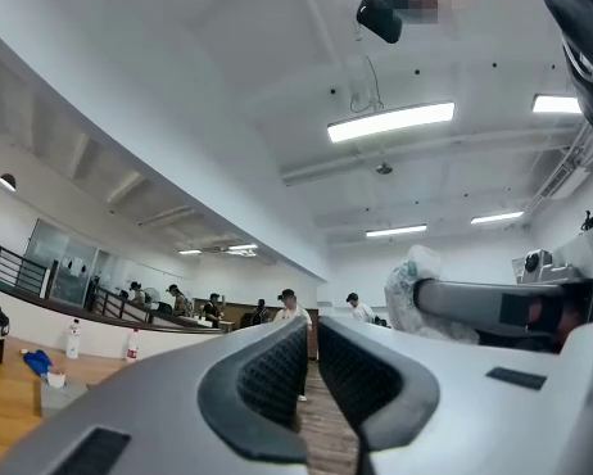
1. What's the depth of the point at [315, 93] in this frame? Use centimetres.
Roughly 203.6 cm
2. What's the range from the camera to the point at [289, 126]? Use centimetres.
Roughly 252.7 cm
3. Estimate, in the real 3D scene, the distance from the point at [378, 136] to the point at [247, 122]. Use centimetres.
Roughly 189.4 cm
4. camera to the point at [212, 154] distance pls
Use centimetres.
Roughly 195.3 cm
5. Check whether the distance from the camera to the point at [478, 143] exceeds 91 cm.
Yes
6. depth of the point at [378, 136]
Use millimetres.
Roughly 2428 mm
